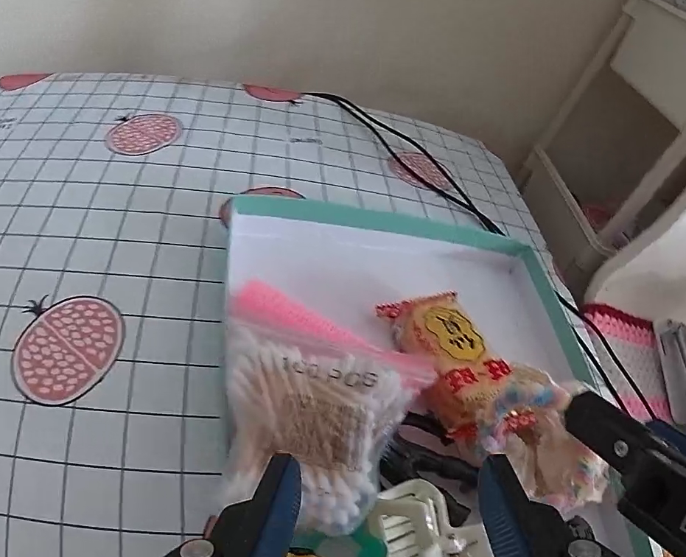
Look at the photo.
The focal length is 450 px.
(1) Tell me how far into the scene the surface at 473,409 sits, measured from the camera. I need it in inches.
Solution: 8.2 inches.
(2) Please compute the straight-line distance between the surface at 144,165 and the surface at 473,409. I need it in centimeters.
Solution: 29.3 centimeters.
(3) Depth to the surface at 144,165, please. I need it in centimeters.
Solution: 32.5 centimeters.
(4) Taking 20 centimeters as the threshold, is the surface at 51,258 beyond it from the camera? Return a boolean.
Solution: True
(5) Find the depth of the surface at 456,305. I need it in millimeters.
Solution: 270 millimeters.
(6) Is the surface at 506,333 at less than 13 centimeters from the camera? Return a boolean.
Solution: False
